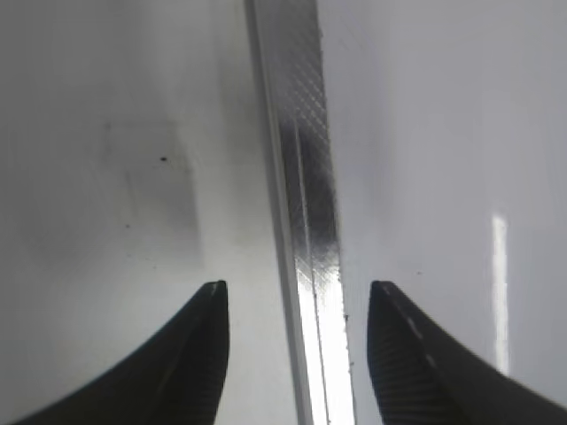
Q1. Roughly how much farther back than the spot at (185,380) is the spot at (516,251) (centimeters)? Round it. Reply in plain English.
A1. That's about 10 cm.

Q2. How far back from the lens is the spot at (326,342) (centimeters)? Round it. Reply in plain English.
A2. Around 17 cm.

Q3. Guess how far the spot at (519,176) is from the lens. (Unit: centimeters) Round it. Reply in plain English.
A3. I'd estimate 17 cm.

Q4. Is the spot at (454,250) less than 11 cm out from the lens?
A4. no

